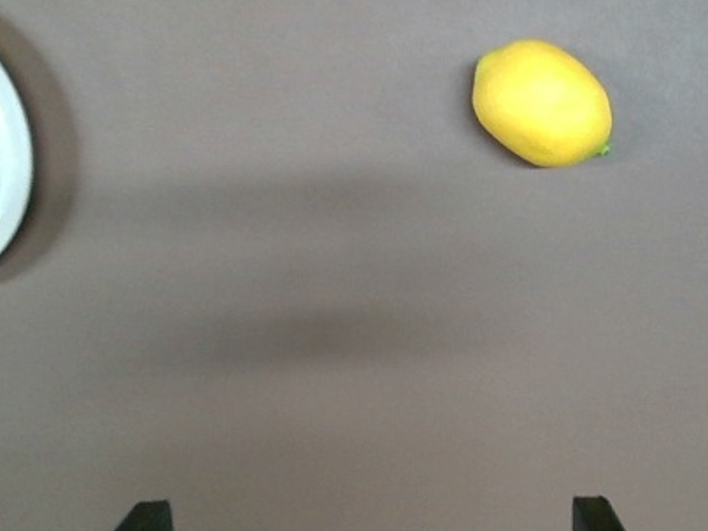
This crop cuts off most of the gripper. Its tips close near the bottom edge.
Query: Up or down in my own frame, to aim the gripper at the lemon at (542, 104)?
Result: It's up in the gripper's frame.
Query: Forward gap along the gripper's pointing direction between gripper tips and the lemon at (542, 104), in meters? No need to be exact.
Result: Something like 0.23 meters.
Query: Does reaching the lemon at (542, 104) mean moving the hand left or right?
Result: That's right.
